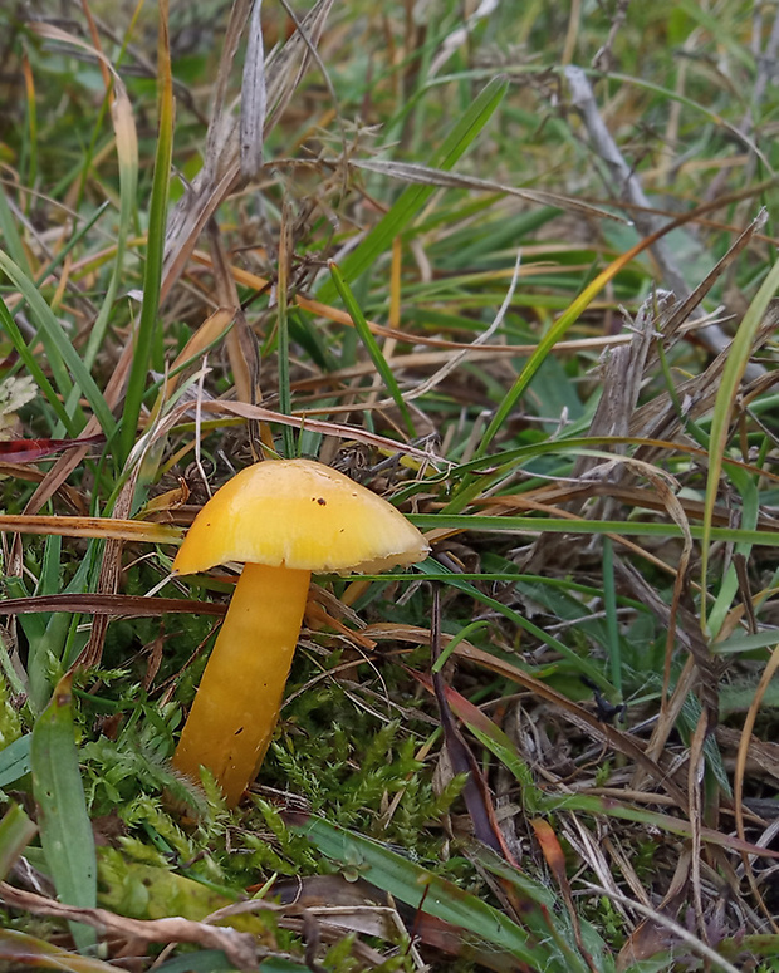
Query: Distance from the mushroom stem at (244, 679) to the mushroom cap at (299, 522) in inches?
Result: Approximately 1.2 in
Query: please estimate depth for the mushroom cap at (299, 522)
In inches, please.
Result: Approximately 6.0 in
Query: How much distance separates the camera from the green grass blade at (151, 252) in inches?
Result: Approximately 6.8 in
